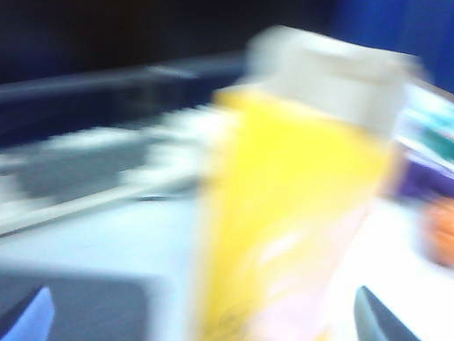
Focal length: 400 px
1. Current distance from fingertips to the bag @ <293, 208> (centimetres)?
14.1 centimetres
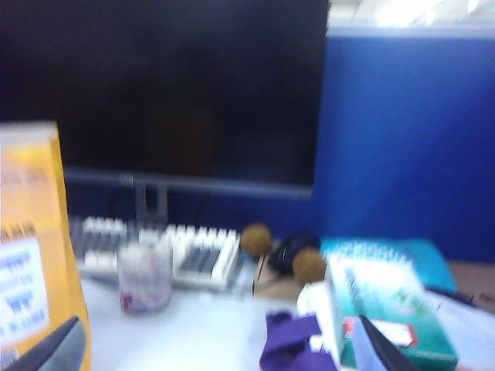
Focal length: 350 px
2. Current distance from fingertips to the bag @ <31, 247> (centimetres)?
25.9 centimetres
